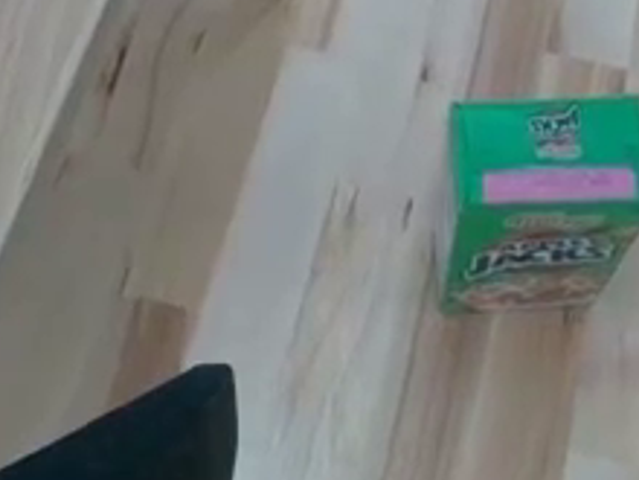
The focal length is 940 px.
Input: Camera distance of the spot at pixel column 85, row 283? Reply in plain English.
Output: The estimated depth of the spot at pixel column 85, row 283 from the camera is 0.45 metres.
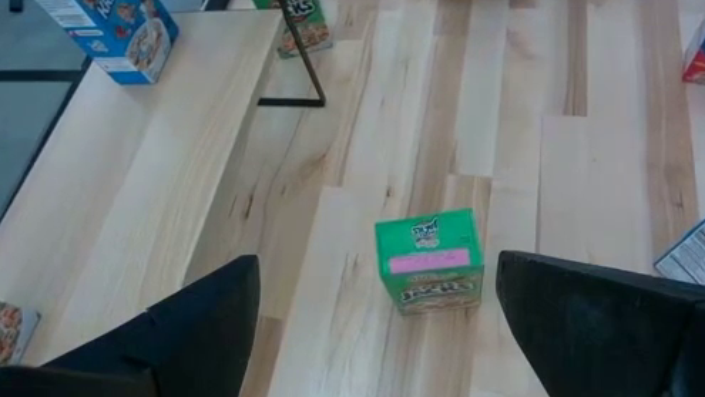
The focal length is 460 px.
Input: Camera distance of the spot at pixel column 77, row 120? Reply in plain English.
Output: The estimated depth of the spot at pixel column 77, row 120 from the camera is 0.42 metres.
